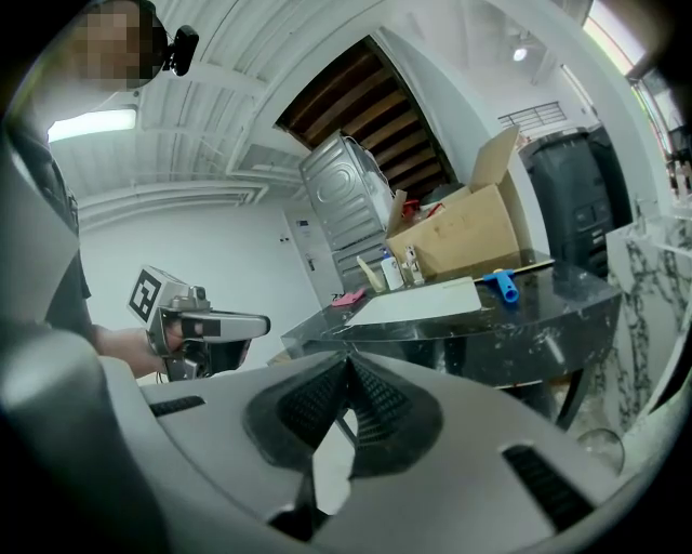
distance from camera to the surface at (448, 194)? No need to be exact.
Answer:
1.2 meters.
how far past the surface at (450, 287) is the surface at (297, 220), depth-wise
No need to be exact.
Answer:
2.5 meters.
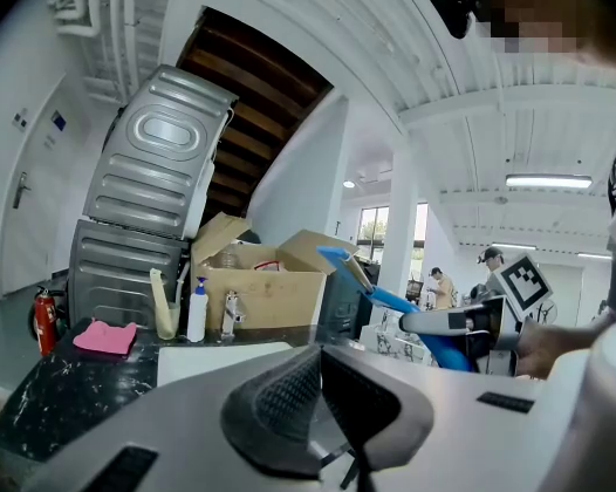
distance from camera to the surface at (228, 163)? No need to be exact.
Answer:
1.8 meters.
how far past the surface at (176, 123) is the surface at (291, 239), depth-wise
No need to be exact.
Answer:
0.7 meters.
